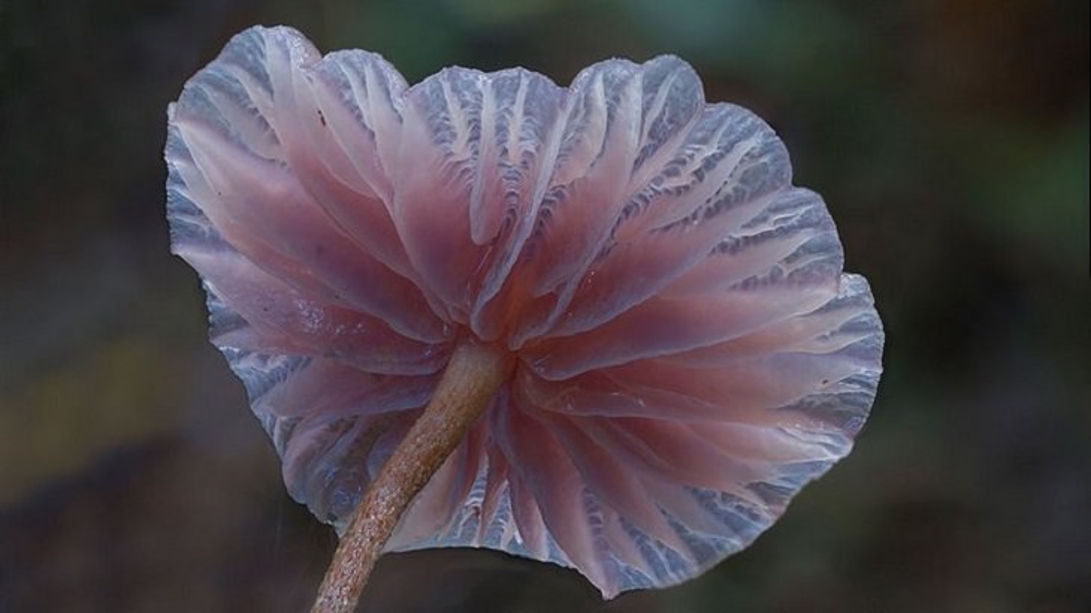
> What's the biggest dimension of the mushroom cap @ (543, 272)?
0.030 meters
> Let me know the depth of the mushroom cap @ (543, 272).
0.083 meters
